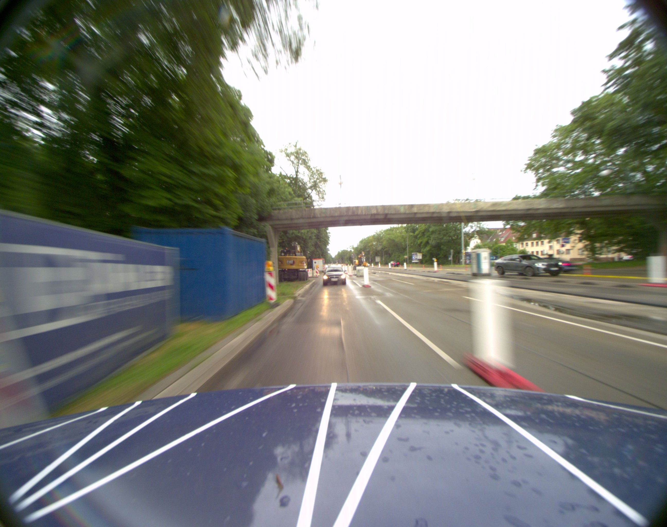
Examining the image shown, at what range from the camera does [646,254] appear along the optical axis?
2777 centimetres

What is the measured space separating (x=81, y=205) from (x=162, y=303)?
6.17 metres

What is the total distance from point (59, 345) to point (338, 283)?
1536cm

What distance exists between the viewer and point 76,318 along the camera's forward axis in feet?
8.18

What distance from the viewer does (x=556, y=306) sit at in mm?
7632

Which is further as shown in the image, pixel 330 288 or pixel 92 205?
pixel 330 288

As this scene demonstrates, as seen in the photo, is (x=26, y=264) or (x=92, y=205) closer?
(x=26, y=264)

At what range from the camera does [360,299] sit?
10636 millimetres

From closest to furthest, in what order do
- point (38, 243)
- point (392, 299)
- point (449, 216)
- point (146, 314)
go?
1. point (38, 243)
2. point (146, 314)
3. point (392, 299)
4. point (449, 216)

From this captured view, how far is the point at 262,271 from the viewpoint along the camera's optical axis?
331 inches

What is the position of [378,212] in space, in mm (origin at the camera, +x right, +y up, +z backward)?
(3191, 3922, -17163)

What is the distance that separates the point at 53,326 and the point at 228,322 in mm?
3706

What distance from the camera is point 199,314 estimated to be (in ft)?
19.0

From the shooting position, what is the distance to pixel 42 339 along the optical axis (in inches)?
82.9

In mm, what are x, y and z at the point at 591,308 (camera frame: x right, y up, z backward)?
(7881, -1304, -7196)

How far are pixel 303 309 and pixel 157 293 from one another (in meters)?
5.05

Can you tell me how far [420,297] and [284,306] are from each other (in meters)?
6.03

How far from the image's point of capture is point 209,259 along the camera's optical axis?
6622 mm

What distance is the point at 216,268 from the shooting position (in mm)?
5705

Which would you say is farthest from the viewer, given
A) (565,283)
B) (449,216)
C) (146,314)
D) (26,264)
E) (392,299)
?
(449,216)

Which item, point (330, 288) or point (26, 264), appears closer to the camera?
point (26, 264)

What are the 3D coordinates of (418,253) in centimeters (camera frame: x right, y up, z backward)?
(2371, 373, -6657)

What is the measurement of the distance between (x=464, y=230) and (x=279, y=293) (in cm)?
5331
